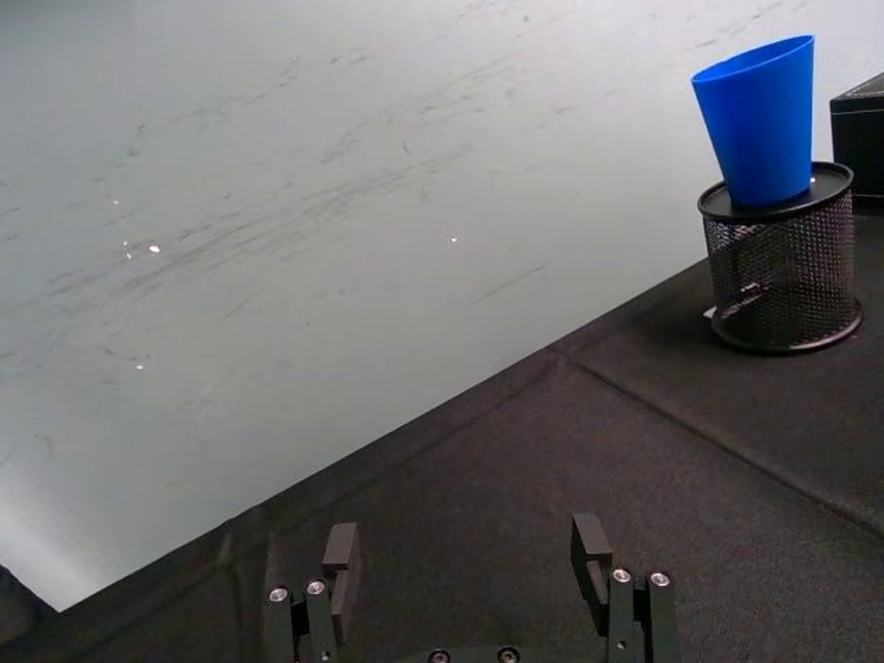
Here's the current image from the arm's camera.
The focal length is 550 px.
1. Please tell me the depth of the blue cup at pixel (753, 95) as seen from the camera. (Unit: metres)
0.298
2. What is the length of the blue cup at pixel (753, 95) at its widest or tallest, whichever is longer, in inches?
3.7
